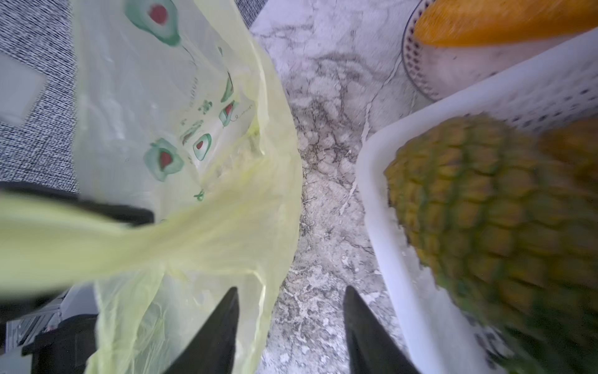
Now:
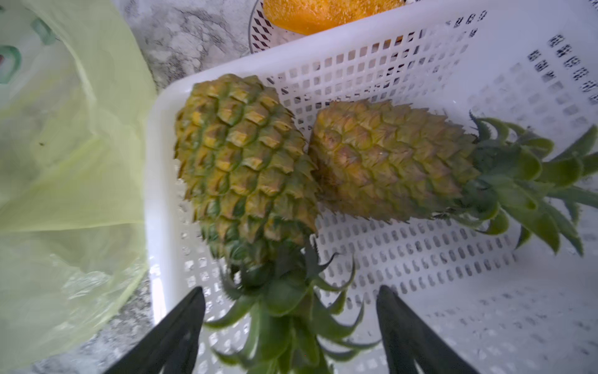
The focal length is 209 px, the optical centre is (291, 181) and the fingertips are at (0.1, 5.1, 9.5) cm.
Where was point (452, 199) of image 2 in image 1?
out of view
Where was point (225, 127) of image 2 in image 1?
[488, 179]
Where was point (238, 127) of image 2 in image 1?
[504, 176]
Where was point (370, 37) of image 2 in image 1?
out of view
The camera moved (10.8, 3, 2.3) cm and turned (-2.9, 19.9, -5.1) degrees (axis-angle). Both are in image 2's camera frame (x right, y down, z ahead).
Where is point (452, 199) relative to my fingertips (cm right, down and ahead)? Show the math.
Same point in image 1: out of view, so can't triangulate
Depth by eye: about 14.2 cm
Right of the camera = (x - centre x) * depth / focal length = (452 - 291) * 14.2 / 209 = 10.9 cm
Down from the camera = (y - centre y) * depth / focal length = (199 - 181) * 14.2 / 209 = 1.2 cm
From the fingertips = (right, down, depth) - fingertips = (10.9, 1.2, 14.2) - (0.1, 5.1, 9.5) = (10.8, -3.9, 4.7) cm
Is that point where the fingertips would close? no
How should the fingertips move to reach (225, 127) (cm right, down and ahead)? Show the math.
Same point in image 1: (488, 179)
Lens distortion: small
Without the rotation = (488, 179) rotated by (2.9, -19.9, 5.1) degrees = (381, 181)
Parallax in x = 381 - 225 = 156 px
Pixels from centre = 381 - 291 = 90 px
Depth = (focal length * move right - pixels from centre * move ahead) / parallax = (209 * 10.8 - 90 * 2.3) / 156 = (2257.2 - 207) / 156 = 2050.2 / 156 = 13.1 cm
Right of the camera: about -4.1 cm
Down from the camera: about -3.1 cm
From the fingertips = (right, down, depth) - fingertips = (-4.1, -3.1, 13.1) - (0.1, 5.1, 9.5) = (-4.2, -8.2, 3.6) cm
Is that point where the fingertips would close? no
